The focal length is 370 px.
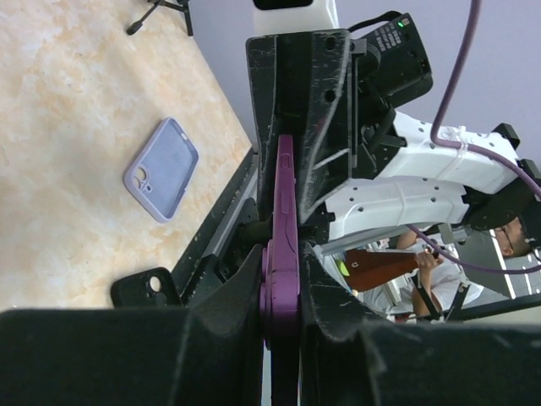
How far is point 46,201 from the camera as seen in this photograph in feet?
1.037

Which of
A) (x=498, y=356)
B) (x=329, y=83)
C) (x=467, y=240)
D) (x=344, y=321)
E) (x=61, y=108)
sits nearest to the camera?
(x=498, y=356)

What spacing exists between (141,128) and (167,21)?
10.29 inches

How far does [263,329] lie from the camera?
9.2 cm

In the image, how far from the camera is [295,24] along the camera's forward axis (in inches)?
9.51

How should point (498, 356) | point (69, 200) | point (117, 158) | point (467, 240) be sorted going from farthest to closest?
point (467, 240) > point (117, 158) > point (69, 200) > point (498, 356)

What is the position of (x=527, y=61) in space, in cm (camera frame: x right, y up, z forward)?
(48.0, 26.4, 65.8)

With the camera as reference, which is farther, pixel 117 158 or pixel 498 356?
pixel 117 158

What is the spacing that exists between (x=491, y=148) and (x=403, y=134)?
0.129 meters

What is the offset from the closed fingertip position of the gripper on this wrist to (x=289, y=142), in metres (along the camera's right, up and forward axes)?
(0.006, 0.052, 0.051)

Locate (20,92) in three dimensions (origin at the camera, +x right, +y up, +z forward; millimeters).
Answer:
(-222, 98, 328)

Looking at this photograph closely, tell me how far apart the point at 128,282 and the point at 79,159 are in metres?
0.130

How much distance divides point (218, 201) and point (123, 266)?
0.224m

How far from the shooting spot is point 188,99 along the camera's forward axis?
1.928 ft

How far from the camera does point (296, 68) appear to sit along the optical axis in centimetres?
23.6

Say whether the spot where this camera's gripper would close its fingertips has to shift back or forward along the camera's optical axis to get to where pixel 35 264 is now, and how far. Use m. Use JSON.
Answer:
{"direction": "forward", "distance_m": 0.141}

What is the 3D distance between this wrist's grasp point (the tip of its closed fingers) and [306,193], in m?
0.070

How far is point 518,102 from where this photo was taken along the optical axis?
27.49 inches

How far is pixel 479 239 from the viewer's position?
1.021m

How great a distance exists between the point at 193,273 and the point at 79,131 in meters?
0.207

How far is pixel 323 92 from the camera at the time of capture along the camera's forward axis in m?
0.225

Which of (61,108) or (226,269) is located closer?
(61,108)

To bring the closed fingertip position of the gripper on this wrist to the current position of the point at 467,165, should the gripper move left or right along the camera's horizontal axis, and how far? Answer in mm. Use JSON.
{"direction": "right", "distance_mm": 224}

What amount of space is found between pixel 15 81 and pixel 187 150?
231 mm

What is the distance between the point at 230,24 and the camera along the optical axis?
0.704 metres

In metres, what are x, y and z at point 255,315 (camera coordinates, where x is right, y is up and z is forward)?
(-0.003, -0.026, 0.086)

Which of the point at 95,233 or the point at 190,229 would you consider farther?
the point at 190,229
